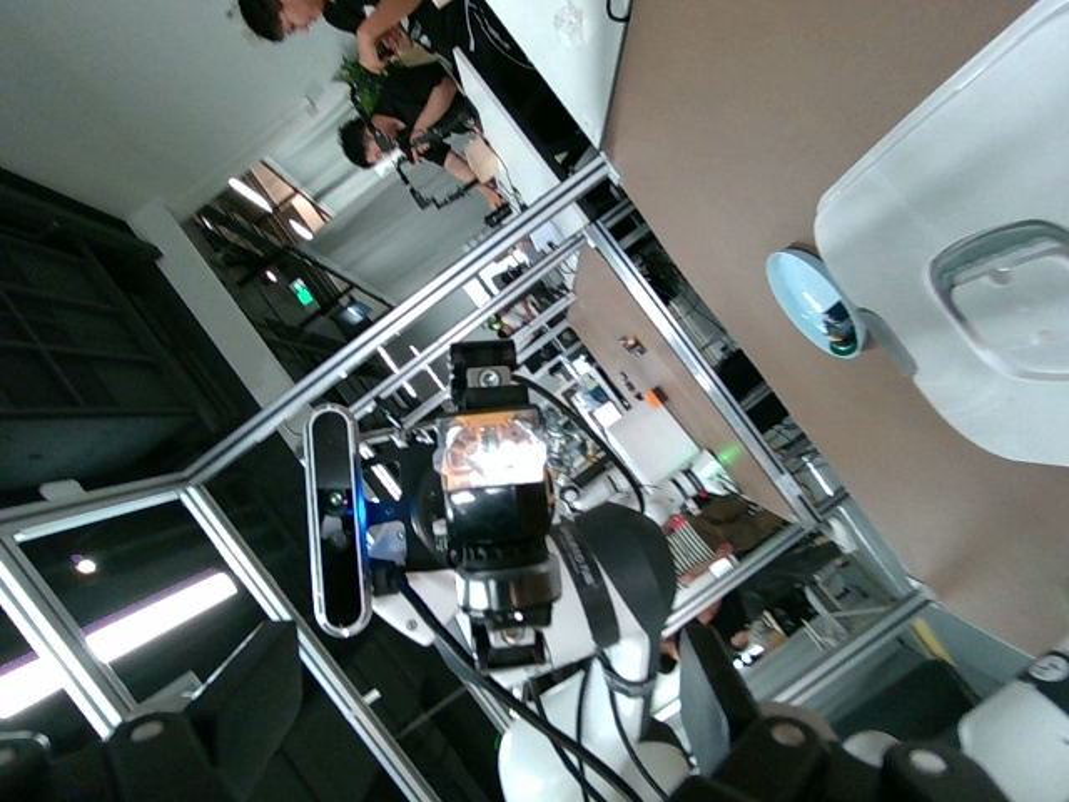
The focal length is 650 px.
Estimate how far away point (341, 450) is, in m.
0.340
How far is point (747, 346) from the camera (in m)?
1.381
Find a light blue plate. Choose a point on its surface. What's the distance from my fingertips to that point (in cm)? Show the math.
Where the fingertips would meet: at (496, 639), depth ≈ 16.4 cm
Light blue plate: at (799, 279), depth ≈ 91.5 cm
Forward = object depth − fingertip depth = 91.5 − 16.4 = 75.1 cm
Right of the fingertips ≈ 38.1 cm
Down from the fingertips ≈ -23.6 cm
Total distance = √(forward² + right² + down²) = √(75.1² + 38.1² + (-23.6)²) = 87.5 cm
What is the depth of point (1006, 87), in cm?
28.0
